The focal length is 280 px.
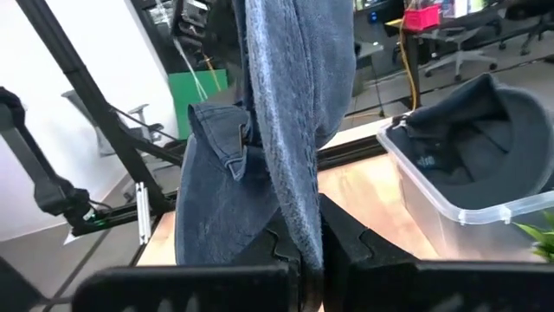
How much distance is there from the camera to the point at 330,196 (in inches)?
23.89

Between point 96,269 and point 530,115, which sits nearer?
point 530,115

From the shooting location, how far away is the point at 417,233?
456mm

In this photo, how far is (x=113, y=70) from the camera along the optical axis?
2958 millimetres

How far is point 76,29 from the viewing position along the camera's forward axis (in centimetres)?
265.9

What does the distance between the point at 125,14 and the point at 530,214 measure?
13.010 feet

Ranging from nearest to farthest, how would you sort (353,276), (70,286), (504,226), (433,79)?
(353,276) < (504,226) < (70,286) < (433,79)

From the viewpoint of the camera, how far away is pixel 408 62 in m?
2.45

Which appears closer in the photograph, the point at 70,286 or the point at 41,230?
the point at 70,286

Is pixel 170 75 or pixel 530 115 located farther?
pixel 170 75

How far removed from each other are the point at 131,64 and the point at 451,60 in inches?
142.33

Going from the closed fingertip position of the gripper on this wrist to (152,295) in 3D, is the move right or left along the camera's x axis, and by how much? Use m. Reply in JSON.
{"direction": "left", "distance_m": 0.027}

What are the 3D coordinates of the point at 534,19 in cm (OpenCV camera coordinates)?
(265.8, -143.8, 292.4)

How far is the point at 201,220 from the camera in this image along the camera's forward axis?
0.15 meters

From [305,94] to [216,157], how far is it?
3.50 inches

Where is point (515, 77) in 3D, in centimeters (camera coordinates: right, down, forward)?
(216.6, -72.9, 256.9)

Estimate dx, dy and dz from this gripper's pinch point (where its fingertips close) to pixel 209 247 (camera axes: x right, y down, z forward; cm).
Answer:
(-4.9, 3.0, 3.8)

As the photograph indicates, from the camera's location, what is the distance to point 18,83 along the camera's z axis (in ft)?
7.81

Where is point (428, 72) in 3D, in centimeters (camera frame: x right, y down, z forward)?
(171.1, -98.2, 325.9)

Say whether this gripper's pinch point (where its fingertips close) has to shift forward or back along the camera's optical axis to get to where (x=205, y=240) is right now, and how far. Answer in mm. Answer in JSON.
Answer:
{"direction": "forward", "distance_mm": 40}

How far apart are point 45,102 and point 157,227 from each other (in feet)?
8.86

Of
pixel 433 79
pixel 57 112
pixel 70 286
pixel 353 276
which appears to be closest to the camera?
pixel 353 276

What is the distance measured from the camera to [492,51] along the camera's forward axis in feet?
10.62

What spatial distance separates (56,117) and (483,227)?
10.945ft

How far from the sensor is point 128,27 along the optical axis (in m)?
3.21

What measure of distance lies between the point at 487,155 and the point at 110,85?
3.34m

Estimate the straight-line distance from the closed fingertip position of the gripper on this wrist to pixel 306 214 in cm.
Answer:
3.8
